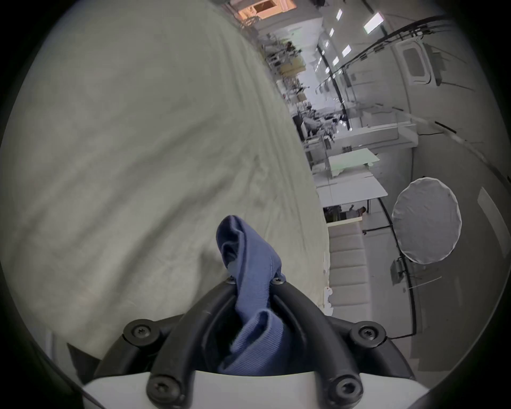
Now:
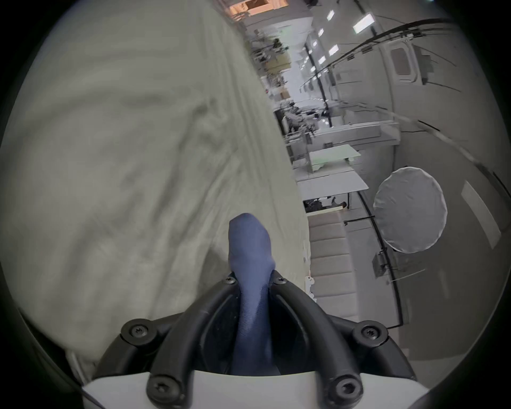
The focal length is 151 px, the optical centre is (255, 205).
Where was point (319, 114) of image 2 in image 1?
[337, 119]
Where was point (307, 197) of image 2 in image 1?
[327, 203]
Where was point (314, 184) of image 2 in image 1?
[334, 191]
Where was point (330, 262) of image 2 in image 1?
[347, 273]
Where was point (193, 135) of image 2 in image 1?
[251, 212]
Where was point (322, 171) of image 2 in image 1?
[342, 176]
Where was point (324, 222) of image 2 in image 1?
[343, 233]
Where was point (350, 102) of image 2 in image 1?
[366, 103]
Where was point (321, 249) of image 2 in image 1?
[340, 259]
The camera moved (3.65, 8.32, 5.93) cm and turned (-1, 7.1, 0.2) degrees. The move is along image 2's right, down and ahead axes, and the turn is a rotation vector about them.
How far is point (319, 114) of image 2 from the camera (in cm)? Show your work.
Match in image 1: (337, 119)
Lens distortion: too large to triangulate
Depth ≈ 324.8 cm
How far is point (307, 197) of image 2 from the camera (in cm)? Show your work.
Match in image 1: (327, 203)
Lens distortion: small
With the camera's turn undone = (327, 203) rotated by (1, -7.1, -0.2) degrees = (305, 200)
Shift in y = 200 − 197 = 3 px, too small to triangulate
Depth ≈ 307.8 cm
